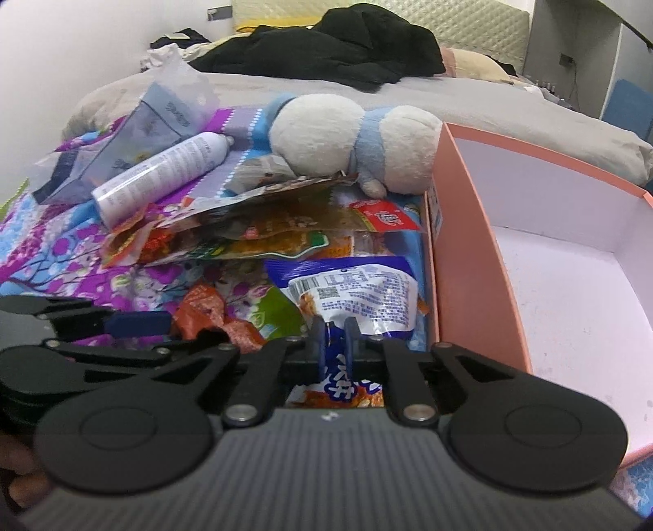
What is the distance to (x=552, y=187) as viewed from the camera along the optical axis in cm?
28.3

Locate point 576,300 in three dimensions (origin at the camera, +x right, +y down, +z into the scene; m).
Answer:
(0.274, 0.053, 0.254)

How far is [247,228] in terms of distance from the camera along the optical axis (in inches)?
10.81

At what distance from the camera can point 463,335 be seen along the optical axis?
0.154 meters

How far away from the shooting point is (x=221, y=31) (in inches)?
57.72

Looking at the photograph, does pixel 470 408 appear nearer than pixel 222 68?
Yes

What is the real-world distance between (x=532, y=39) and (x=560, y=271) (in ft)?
6.407

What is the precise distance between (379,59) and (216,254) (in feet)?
2.299

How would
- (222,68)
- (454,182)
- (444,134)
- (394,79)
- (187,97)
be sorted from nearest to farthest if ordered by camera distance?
(454,182) → (444,134) → (187,97) → (222,68) → (394,79)

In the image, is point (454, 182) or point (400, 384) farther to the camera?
point (454, 182)

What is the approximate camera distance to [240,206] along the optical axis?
0.268 m

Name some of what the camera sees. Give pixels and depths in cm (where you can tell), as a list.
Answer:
- blue snack bag (359,285)
- pink box (469,261): 16.4 cm

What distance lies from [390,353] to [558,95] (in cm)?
231.1

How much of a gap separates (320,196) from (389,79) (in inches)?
19.71

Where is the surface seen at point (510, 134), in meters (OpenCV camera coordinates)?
(0.337, -0.221, 0.465)

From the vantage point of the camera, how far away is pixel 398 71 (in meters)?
0.680

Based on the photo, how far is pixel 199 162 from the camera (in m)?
0.380

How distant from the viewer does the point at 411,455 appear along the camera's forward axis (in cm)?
4.3
